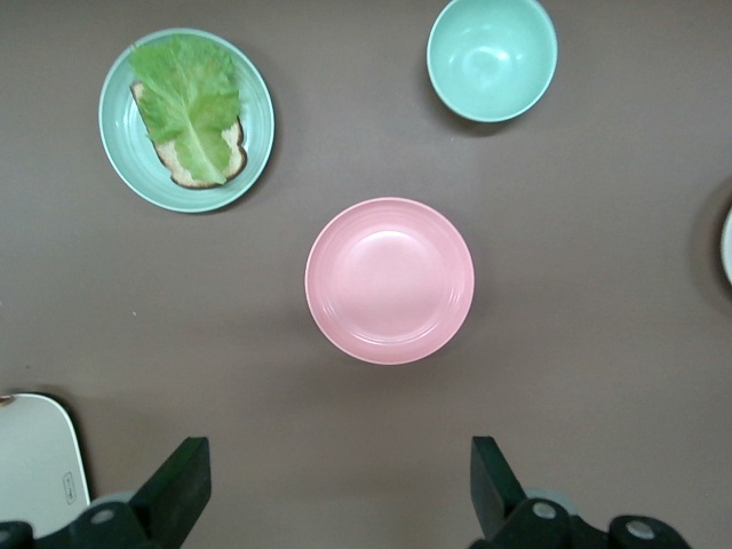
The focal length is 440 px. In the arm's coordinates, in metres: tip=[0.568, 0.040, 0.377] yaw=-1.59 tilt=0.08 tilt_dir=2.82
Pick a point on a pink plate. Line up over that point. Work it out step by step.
Pink plate: at (390, 280)
Going straight down, the gripper lands at: (368, 279)
Offset right in the picture ≈ 0.027 m
Offset up in the picture ≈ -0.002 m
Picture right, in the arm's axes = (cos(yaw), sin(yaw)) = (cos(-1.59), sin(-1.59)) = (-0.019, -1.000)
Picture up, in the arm's axes = (-sin(yaw), cos(yaw)) = (1.000, -0.019)
Move = offset right × picture right + offset up × picture up = 0.027 × (-0.019, -1.000) + (-0.002) × (1.000, -0.019) = (-0.003, -0.027) m
Goal = tip + move = (0.568, 0.040) + (-0.003, -0.027) = (0.565, 0.013) m
Length of the move = √((-0.003)² + (-0.027)²) = 0.027 m
Lined up before the move (within 0.02 m)? 0.027 ≥ 0.02, so no
